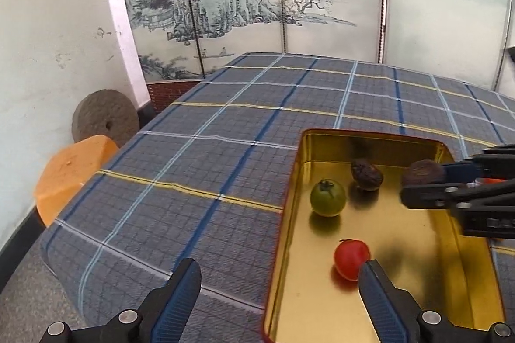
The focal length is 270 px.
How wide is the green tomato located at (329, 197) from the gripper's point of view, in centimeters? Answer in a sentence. Measured across, the green tomato located at (329, 197) comes to 3.5 cm.
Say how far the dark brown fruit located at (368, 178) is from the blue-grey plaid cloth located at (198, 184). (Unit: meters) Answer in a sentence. The dark brown fruit located at (368, 178) and the blue-grey plaid cloth located at (198, 184) are 0.197 m apart.
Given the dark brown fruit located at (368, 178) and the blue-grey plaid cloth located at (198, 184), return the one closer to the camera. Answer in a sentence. Between the dark brown fruit located at (368, 178) and the blue-grey plaid cloth located at (198, 184), the one closer to the camera is the dark brown fruit.
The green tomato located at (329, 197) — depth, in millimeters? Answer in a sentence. The range from the camera to the green tomato located at (329, 197) is 243 mm.
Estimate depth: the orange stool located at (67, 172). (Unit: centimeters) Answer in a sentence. From where the picture was taken, the orange stool located at (67, 172) is about 64.1 cm away.
